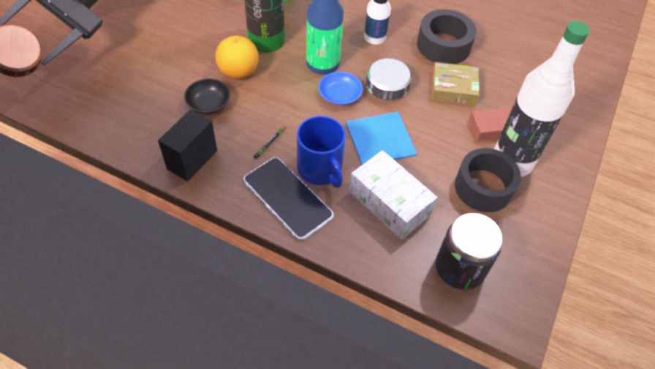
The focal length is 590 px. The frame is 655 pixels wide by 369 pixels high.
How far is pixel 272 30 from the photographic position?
1144 millimetres

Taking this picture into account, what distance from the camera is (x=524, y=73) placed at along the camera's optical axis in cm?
118.4

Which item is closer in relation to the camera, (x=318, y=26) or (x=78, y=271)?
(x=78, y=271)

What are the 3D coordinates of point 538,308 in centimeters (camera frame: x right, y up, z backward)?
(32.2, -18.9, -89.6)

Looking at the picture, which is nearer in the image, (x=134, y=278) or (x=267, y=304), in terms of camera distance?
(x=267, y=304)

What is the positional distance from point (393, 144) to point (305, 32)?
33.9 cm

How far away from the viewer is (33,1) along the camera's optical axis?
1.246 metres

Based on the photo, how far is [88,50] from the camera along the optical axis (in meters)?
1.170

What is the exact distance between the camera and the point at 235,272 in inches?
13.23

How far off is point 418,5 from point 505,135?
17.45 inches

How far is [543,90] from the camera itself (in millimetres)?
877

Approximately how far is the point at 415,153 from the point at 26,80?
2.449 ft

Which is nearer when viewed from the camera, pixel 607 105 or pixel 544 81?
pixel 544 81

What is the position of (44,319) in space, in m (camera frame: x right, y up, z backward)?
(-0.376, -0.179, -0.782)

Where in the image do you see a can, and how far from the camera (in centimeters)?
(388, 79), 111.0 centimeters

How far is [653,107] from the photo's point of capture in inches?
91.13

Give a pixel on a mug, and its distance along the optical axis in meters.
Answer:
(321, 140), 1.031 meters

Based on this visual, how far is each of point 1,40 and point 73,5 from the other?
0.470ft

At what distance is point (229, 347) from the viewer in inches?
17.57

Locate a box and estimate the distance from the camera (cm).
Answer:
(489, 122), 107.3 cm

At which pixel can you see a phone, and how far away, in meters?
(288, 198), 0.981 meters
